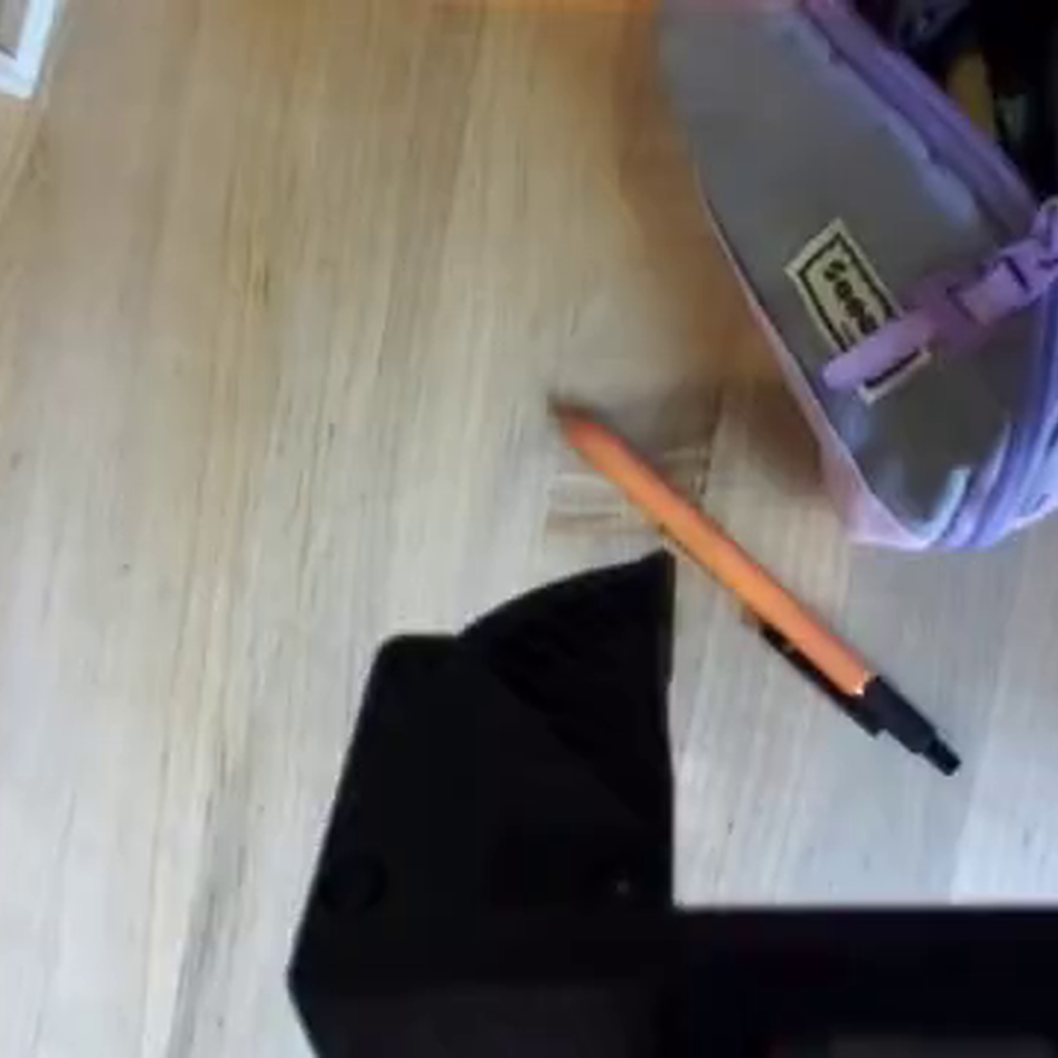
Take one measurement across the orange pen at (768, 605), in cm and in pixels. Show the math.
Actual size ≈ 15.8 cm
Edges: (551, 401), (947, 774)
Size in the image = sqrt((947 - 551)^2 + (774 - 401)^2) = 544 px
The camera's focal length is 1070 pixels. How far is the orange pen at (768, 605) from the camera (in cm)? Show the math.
Depth = focal length * actual size / size in the image = 1070 * 15.8 / 544 = 31.1 cm
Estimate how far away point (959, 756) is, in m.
0.31
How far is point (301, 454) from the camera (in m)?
0.33
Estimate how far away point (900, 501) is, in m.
0.26
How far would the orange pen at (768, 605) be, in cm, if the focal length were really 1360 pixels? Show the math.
Depth = focal length * actual size / size in the image = 1360 * 15.8 / 544 = 39.5 cm
